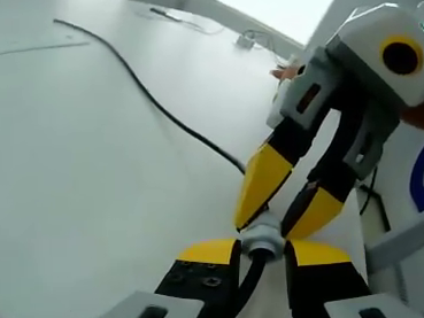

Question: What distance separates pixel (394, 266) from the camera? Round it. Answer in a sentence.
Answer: It's about 0.22 m away.

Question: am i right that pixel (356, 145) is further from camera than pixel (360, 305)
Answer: yes

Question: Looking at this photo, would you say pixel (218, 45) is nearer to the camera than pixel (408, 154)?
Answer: yes

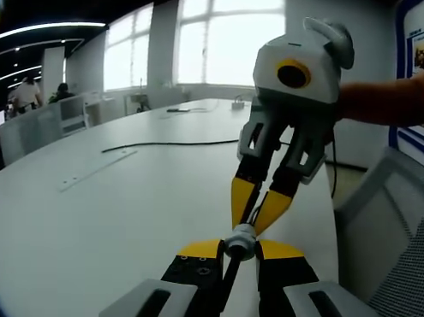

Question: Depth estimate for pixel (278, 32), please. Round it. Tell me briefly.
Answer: Around 1.86 m.

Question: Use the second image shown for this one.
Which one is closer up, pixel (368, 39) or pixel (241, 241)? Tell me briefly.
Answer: Pixel (241, 241), it seems.

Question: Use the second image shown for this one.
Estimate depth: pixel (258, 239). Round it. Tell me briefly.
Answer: Looks like 0.25 m.

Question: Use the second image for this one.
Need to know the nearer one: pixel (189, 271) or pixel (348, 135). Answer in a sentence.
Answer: Pixel (189, 271) is closer to the camera.

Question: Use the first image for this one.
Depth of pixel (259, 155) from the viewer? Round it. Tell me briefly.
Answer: Somewhere near 0.13 m.

